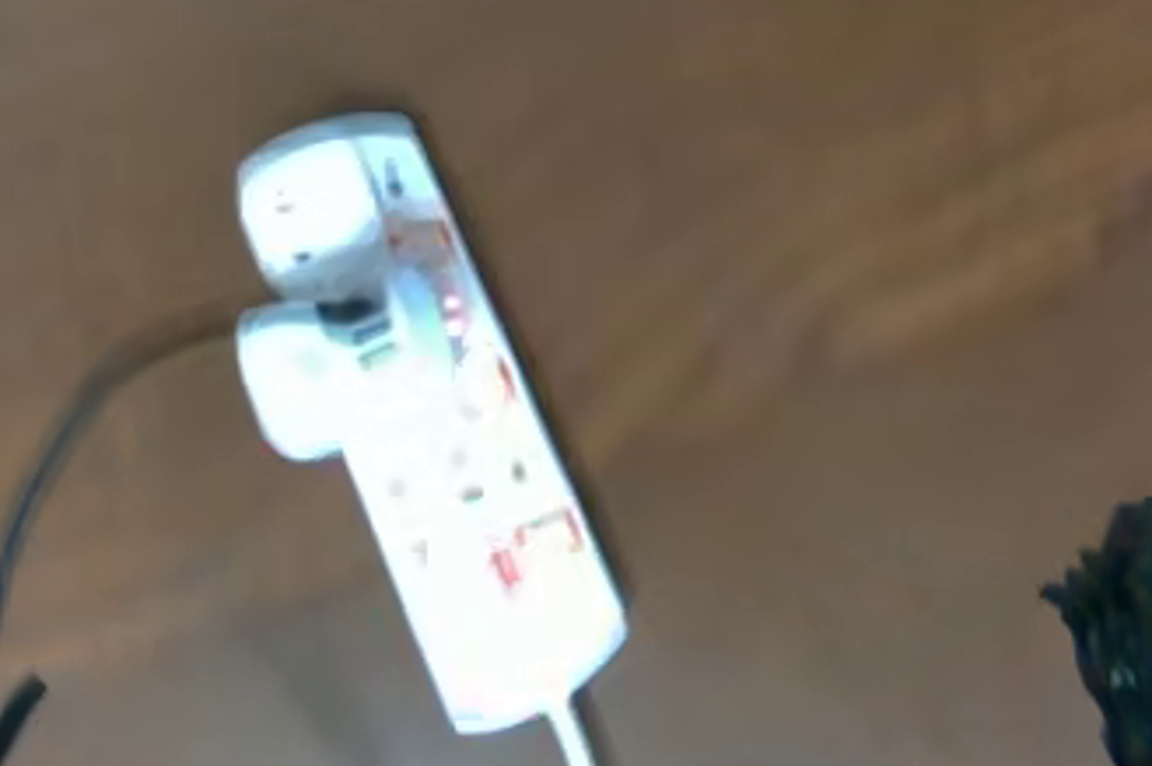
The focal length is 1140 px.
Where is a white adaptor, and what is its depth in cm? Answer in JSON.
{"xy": [386, 386], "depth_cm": 36.1}
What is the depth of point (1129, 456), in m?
0.381
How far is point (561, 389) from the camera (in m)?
0.410
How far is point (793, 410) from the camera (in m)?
0.399
